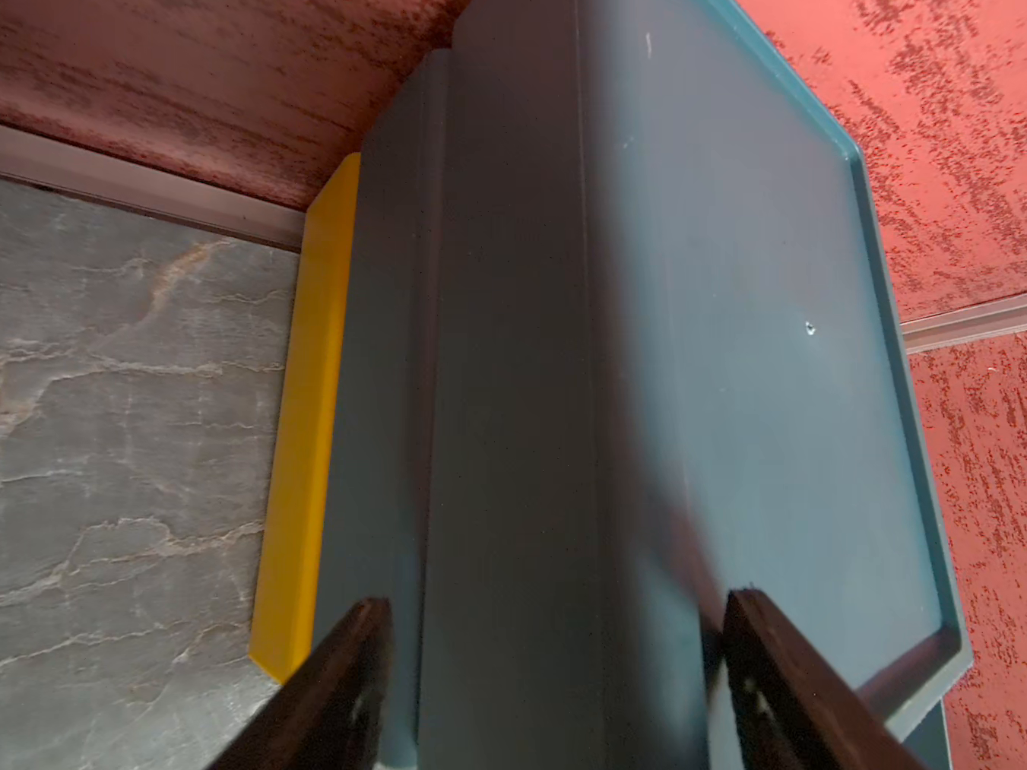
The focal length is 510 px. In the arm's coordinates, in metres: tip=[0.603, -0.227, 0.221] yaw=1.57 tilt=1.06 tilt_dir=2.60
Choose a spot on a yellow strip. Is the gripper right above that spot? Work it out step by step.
Yellow strip: at (283, 619)
Where the gripper would land: (559, 617)
Gap right in the picture ≈ -0.003 m
Gap up in the picture ≈ -0.013 m
Picture right, in the arm's axes = (cos(yaw), sin(yaw)) = (cos(1.57), sin(1.57)) = (0.001, 1.000)
Picture up, in the arm's axes = (-sin(yaw), cos(yaw)) = (-1.000, 0.001)
Move = gap right × picture right + gap up × picture up = -0.003 × (0.001, 1.000) + (-0.013) × (-1.000, 0.001) = (0.013, -0.003) m
Goal = tip + move = (0.603, -0.227) + (0.013, -0.003) = (0.616, -0.230) m
Length of the move = √(0.013² + (-0.003)²) = 0.013 m
Lined up (within 0.02 m)? 0.013 < 0.02, so yes
